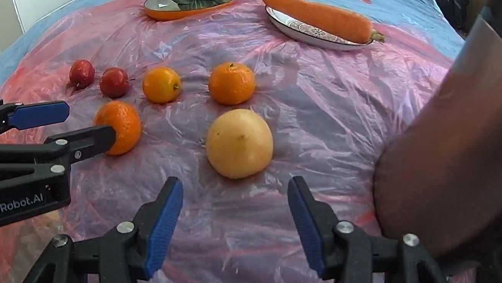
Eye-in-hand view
Which way would a fan aimed from the yellow fruit located at x=238, y=142 at the red fruit located at x=83, y=70 push the air, left or right as seen by the camera?
left
With columns numbered from the left edge, is the column shift that would bring the carrot to the centre positive or negative?
negative
Comparing closeness to the camera, which of these claims is a mistake: the yellow fruit located at x=238, y=142 is nearer or the red fruit located at x=83, y=70 is nearer?
the red fruit is nearer
Of the yellow fruit located at x=238, y=142 and the carrot, is the carrot the one that isn't nearer the camera?
yes
If the camera panned right, would the carrot's distance from the centre of the view grow?
no
Taking x to grow rightward, would the offset dx = x_object - x_centre for the red fruit located at x=83, y=70 be positive or negative?
negative
